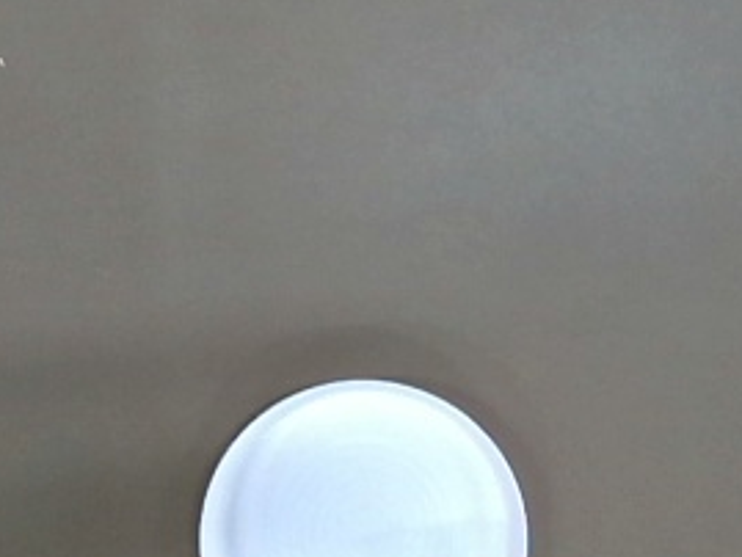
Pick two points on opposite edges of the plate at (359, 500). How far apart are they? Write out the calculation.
True size ≈ 18.4 cm
Opposite edges: (199, 541), (525, 541)
Apparent size = 525 − 199 = 326 px
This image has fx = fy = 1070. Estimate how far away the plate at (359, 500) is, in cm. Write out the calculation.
Depth = focal length × true size / apparent size = 1070 × 18.4 / 326 = 60.4 cm
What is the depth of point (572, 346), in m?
0.61
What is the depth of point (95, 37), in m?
0.60
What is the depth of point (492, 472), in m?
0.61
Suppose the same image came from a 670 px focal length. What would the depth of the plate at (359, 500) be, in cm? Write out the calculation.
Depth = focal length × true size / apparent size = 670 × 18.4 / 326 = 37.8 cm
